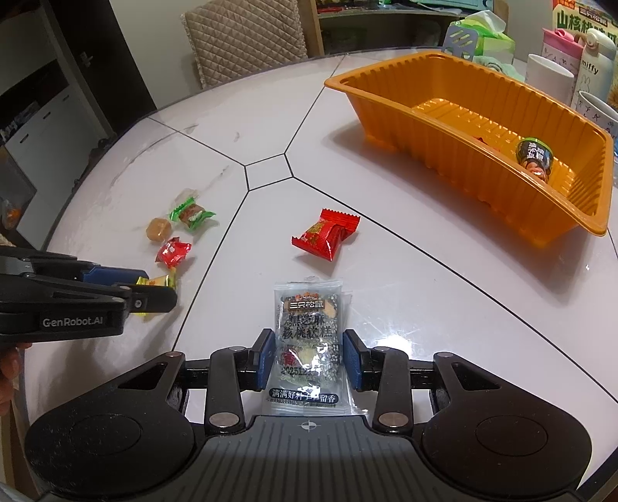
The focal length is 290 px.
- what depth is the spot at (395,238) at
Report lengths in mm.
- roughly 212 millimetres
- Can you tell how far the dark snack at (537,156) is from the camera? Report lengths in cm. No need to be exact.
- roughly 21 centimetres
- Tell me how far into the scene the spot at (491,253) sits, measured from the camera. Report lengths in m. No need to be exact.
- roughly 0.19 metres
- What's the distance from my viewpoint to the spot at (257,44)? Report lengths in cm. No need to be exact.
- roughly 85 centimetres
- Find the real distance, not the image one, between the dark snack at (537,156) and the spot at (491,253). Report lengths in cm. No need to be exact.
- roughly 14 centimetres
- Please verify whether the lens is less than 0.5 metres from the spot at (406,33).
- no
